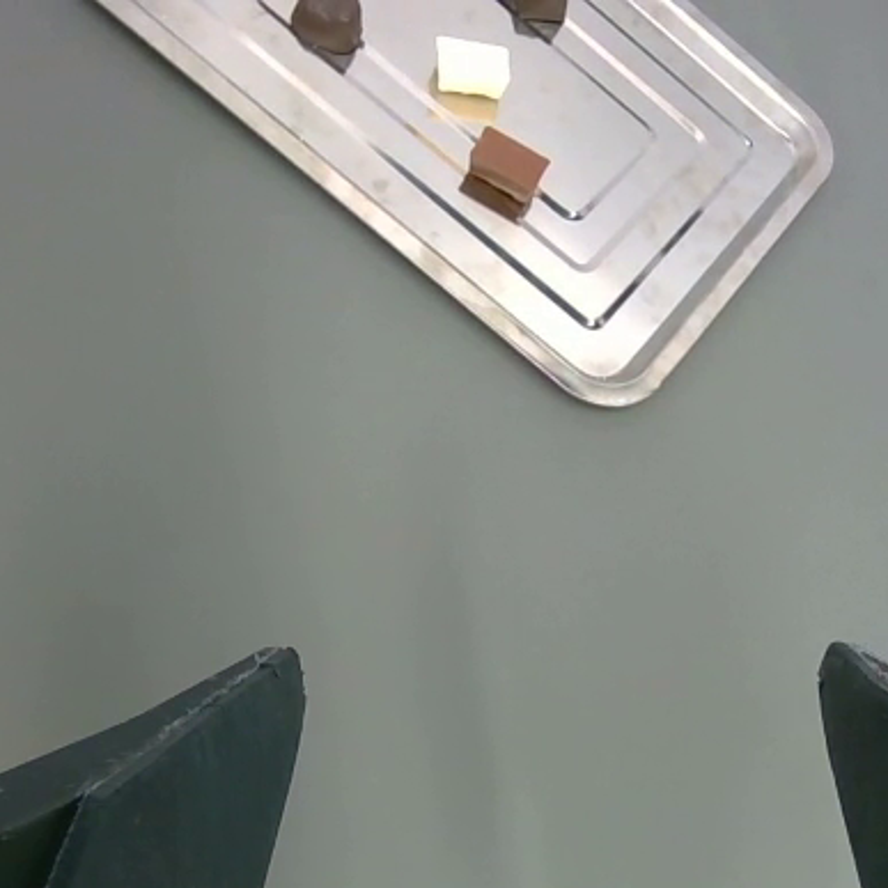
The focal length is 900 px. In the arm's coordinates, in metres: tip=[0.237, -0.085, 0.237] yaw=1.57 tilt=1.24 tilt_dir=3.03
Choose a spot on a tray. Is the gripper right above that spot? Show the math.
Tray: at (687, 159)
Spot straight below the gripper: (389, 789)
Offset right in the image: about 0.140 m
Offset up in the image: about 0.340 m
Image right, in the arm's axes = (cos(yaw), sin(yaw)) = (cos(1.57), sin(1.57)) = (0.001, 1.000)
Image up, in the arm's axes = (-sin(yaw), cos(yaw)) = (-1.000, 0.001)
Move = offset right * image right + offset up * image up = 0.140 * (0.001, 1.000) + 0.340 * (-1.000, 0.001) = (-0.340, 0.140) m
New position = tip + move = (0.237, -0.085) + (-0.340, 0.140) = (-0.103, 0.055) m
Length of the move = sqrt((-0.340)^2 + 0.140^2) = 0.368 m
Lined up (within 0.02 m)? 0.368 >= 0.02, so no
